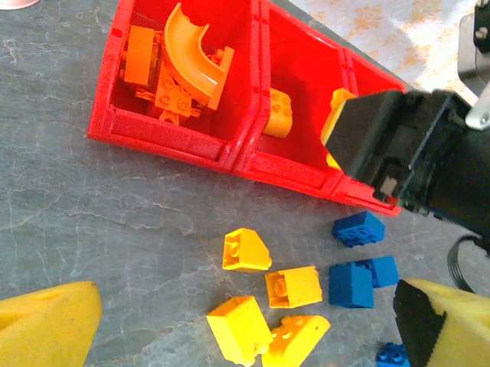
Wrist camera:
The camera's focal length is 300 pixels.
- Teleop check — nudging the hand 8 cm forward, would it still be short of the yellow brick near column 246, row 254? Yes or no?
= Yes
